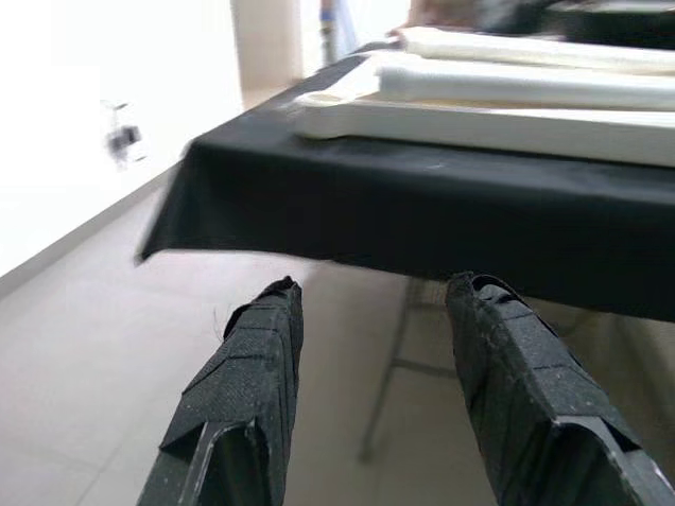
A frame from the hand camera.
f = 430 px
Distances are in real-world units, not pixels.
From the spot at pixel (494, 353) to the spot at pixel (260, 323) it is 4 centimeters.
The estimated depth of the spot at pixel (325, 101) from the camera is 45 centimeters.
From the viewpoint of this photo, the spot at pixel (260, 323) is 8 centimeters away.
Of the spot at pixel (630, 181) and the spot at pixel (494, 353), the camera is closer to the spot at pixel (494, 353).
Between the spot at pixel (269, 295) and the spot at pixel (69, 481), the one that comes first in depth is the spot at pixel (269, 295).
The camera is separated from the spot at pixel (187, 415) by 6 centimeters.
